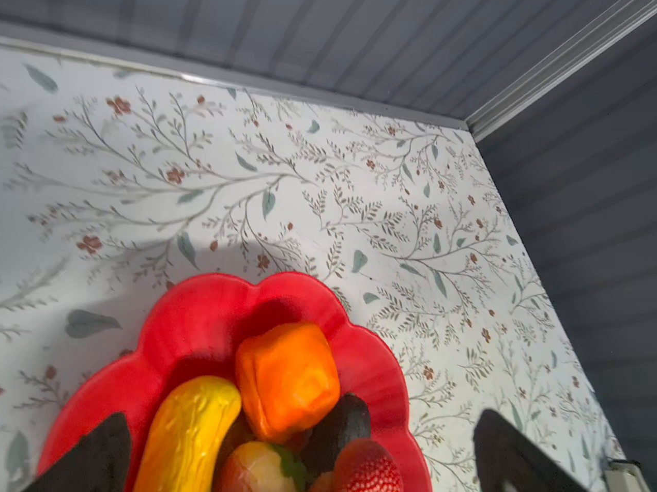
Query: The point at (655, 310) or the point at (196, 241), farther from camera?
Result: The point at (655, 310).
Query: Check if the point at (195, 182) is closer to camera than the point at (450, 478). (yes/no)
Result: Yes.
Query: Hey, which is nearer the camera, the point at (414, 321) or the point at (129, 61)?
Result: The point at (129, 61).
